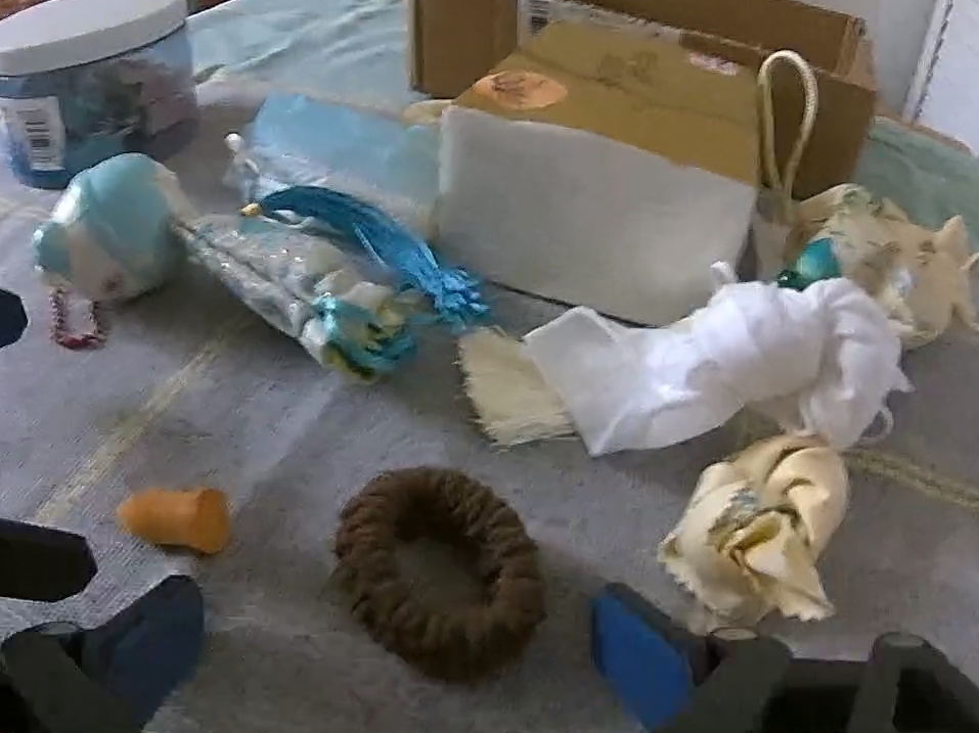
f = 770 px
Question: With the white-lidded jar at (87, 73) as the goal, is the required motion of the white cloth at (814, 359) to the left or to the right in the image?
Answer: Left

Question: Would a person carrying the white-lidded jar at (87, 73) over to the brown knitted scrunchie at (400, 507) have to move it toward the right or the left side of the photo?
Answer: Right

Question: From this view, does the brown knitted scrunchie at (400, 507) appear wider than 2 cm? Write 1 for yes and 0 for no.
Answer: 1

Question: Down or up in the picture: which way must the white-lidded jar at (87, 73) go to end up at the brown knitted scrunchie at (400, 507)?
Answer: Down

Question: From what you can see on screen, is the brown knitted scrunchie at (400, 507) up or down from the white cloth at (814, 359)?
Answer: Down

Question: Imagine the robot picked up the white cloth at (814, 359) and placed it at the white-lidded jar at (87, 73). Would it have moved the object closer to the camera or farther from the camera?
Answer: Farther

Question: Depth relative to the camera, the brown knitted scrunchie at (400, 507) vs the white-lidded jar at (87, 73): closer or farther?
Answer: Closer

